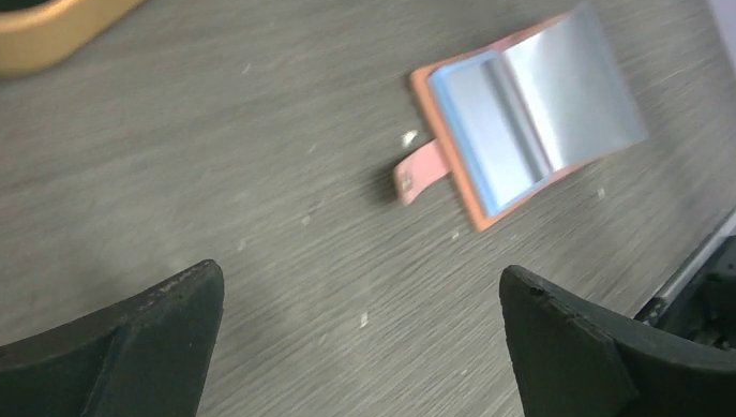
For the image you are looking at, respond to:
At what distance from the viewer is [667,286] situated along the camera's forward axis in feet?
1.261

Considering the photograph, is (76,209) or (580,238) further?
(580,238)

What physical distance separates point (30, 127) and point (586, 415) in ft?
0.669

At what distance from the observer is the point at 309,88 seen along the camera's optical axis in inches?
9.48

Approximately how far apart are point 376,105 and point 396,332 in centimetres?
12.5

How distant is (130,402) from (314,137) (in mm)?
166

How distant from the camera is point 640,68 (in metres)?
0.429

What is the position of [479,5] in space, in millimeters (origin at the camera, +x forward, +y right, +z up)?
(325, 78, 141)

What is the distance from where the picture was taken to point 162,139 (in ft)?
0.651

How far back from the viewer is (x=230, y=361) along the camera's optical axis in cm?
19.5

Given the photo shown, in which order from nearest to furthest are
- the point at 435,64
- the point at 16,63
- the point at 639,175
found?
1. the point at 16,63
2. the point at 435,64
3. the point at 639,175

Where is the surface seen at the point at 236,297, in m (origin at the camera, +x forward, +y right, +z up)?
(0.202, -0.058, -0.039)

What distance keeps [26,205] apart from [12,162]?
0.055 feet

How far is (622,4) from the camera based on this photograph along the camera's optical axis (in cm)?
43.3

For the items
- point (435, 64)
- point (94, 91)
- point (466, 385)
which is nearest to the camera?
point (94, 91)

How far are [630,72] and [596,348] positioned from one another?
41.4 cm

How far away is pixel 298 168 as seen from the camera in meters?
0.229

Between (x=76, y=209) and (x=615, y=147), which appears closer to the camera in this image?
(x=76, y=209)

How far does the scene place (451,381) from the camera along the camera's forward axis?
0.252 m

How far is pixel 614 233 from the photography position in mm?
358

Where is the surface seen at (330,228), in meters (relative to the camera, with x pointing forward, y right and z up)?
(0.232, -0.019, -0.010)

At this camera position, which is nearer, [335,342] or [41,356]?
[41,356]

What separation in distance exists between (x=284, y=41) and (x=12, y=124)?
0.409 ft
